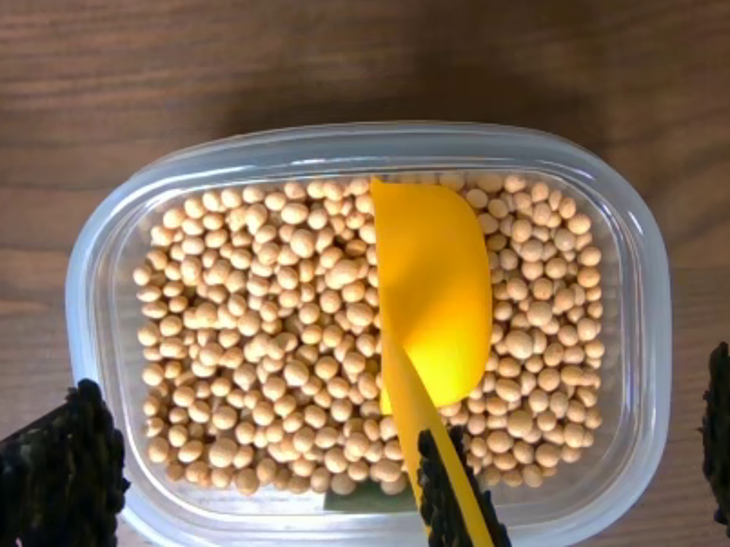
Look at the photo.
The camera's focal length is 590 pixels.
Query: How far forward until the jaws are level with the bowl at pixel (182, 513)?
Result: ~4.7 centimetres
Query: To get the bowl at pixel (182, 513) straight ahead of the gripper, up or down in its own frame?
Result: Down
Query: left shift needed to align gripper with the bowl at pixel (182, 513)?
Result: Yes
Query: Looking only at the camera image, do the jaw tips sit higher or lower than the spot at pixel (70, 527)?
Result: Higher
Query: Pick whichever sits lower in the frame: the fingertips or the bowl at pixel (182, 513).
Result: The bowl at pixel (182, 513)
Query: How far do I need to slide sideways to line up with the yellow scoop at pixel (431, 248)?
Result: 1.0 centimetres to the right
